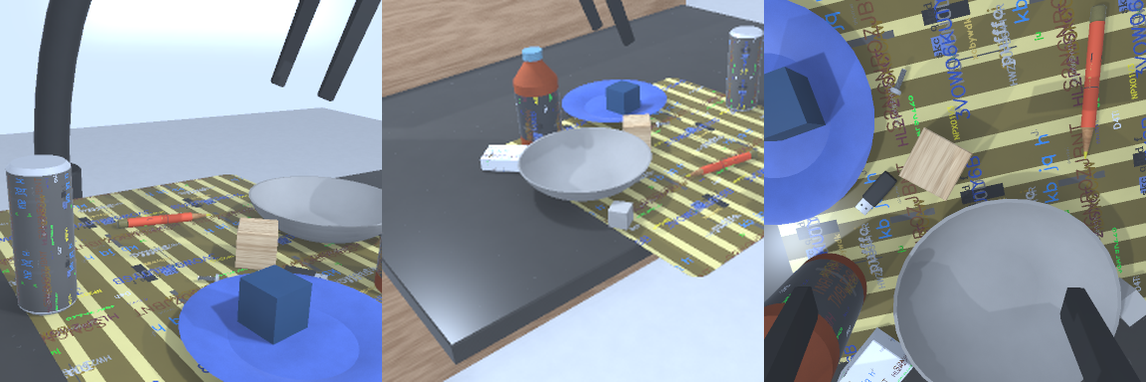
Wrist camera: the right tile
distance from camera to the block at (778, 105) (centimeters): 22.5
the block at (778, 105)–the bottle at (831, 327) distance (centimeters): 16.3
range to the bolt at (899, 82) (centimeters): 26.6
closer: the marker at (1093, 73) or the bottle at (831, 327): bottle
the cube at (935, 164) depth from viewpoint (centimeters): 24.4
